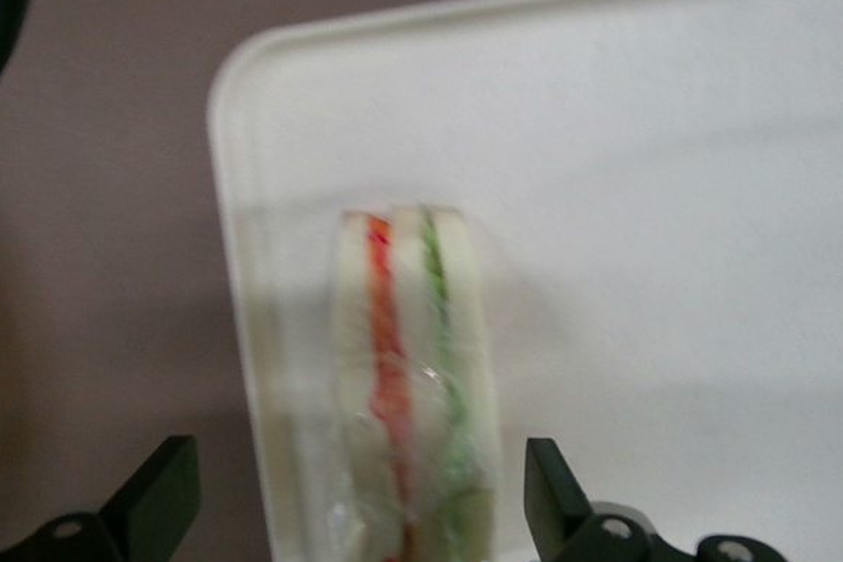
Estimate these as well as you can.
gripper-frame in-plane fingertip move to the tray at x=662, y=204 = Right by 10.7cm; up by 6.8cm.
the sandwich at x=411, y=403 lateral side relative to the gripper = Right.
viewer distance to the sandwich at x=411, y=403 = 16.6cm.
